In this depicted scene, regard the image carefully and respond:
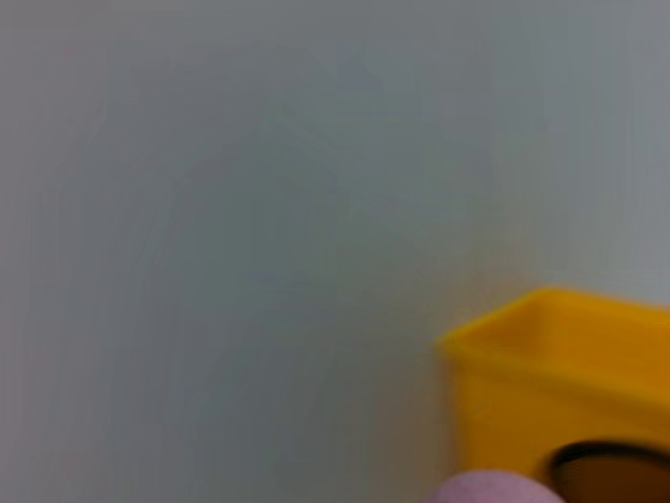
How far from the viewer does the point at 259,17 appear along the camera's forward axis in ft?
0.999

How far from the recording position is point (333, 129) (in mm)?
342

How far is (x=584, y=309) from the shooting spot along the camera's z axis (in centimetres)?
52.9

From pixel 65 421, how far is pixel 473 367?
0.787ft

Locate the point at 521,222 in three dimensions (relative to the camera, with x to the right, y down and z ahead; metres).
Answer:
(0.121, -0.019, 0.477)

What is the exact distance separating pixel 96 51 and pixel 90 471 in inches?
6.14

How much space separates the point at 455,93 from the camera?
40.7 cm

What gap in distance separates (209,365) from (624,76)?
407 millimetres

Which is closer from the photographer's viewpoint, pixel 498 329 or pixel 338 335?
pixel 338 335

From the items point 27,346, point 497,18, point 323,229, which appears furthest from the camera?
point 497,18

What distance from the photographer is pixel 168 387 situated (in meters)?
0.297

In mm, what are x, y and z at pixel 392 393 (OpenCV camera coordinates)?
(31, 78, 401)

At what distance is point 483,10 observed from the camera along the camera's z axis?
0.416m

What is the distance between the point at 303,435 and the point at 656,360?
28.2 centimetres

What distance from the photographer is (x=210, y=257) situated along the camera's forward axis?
302 millimetres

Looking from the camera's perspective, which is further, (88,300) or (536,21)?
(536,21)

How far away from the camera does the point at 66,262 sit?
25.9 cm

